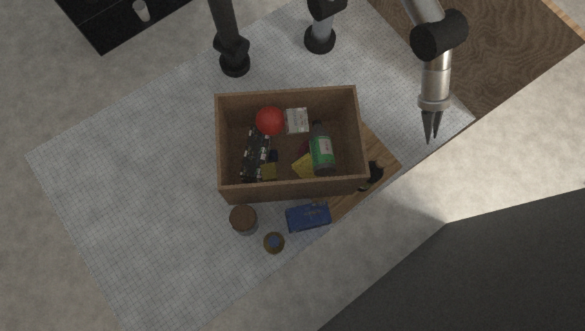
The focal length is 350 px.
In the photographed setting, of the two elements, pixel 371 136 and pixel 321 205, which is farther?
pixel 371 136

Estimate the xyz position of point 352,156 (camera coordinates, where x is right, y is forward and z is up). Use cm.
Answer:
(17.3, 99.3, 2.5)

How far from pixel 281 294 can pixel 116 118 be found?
1.09m

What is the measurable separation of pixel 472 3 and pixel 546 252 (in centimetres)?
66.4

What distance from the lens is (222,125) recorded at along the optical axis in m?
0.97

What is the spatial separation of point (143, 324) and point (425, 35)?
1.02 metres

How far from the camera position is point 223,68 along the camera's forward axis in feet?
3.76

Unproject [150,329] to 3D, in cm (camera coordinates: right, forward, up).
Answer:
(-38.9, 94.6, -44.9)

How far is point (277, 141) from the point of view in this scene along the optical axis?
111.4 cm

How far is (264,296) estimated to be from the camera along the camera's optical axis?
1.67 metres

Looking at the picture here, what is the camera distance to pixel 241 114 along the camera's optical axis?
102.6cm

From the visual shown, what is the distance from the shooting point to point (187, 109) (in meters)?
1.13

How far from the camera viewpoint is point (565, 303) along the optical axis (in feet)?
1.99

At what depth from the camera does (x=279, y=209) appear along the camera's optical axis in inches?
41.54

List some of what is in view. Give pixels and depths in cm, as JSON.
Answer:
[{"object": "bottle", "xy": [321, 150], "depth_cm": 98.5}, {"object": "box", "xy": [308, 216], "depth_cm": 97.5}, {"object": "block", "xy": [269, 172], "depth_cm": 91.5}]

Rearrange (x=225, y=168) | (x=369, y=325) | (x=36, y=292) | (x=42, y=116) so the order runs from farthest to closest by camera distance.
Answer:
(x=42, y=116) → (x=36, y=292) → (x=369, y=325) → (x=225, y=168)

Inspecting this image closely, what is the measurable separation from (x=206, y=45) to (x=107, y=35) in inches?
22.68

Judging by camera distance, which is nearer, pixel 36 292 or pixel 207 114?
pixel 207 114
